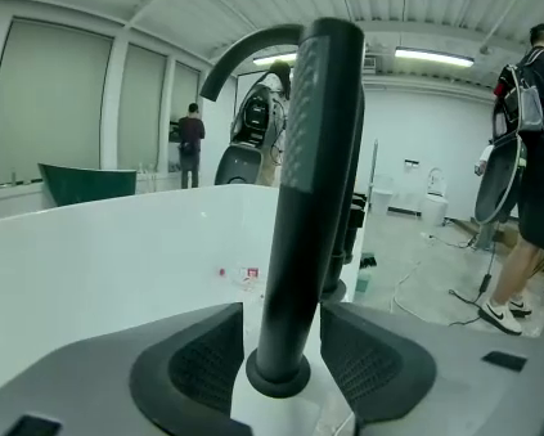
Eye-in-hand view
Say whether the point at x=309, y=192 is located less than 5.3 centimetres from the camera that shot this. No
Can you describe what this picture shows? A gripper's two jaws are around an upright black cylindrical fixture beside a white tub, in a bright room with several people in the background.
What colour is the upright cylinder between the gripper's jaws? Black
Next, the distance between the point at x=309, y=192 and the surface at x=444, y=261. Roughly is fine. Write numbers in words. Three hundred thirteen centimetres
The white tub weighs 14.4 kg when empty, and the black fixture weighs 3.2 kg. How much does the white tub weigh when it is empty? The white tub weighs 14.4 kg when empty.
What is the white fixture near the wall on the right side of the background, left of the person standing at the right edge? It is a toilet.
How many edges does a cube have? A cube has 12 edges.
